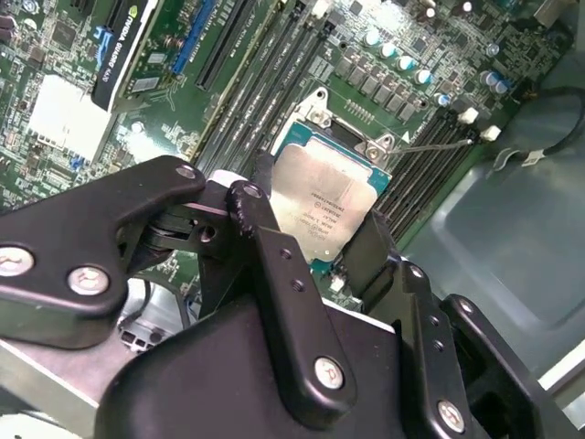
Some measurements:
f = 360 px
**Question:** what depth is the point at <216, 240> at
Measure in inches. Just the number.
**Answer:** 4.2

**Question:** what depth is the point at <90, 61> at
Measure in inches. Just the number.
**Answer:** 9.0

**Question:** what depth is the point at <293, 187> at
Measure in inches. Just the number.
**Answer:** 5.5

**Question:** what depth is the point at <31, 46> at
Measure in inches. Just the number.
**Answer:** 8.8

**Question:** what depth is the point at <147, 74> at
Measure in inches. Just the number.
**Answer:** 7.3

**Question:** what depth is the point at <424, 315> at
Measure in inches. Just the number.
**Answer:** 3.7

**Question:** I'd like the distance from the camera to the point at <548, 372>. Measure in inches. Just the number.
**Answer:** 5.4

